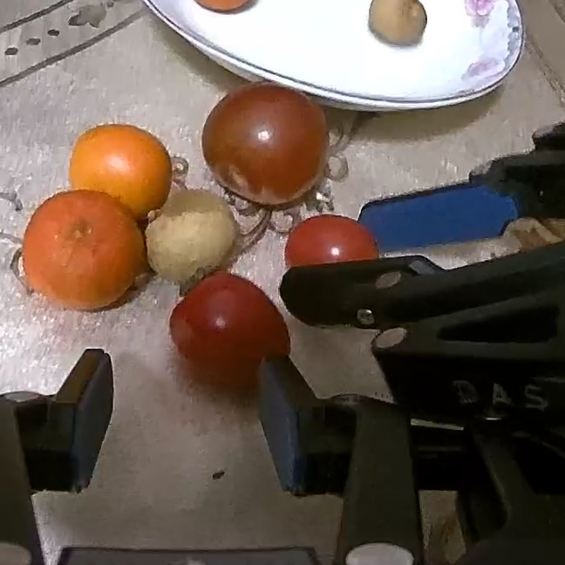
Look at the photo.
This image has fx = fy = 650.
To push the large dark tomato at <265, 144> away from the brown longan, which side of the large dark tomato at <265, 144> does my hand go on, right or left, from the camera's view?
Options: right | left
right

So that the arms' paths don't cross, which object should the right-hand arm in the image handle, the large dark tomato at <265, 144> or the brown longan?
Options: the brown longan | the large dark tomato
the brown longan

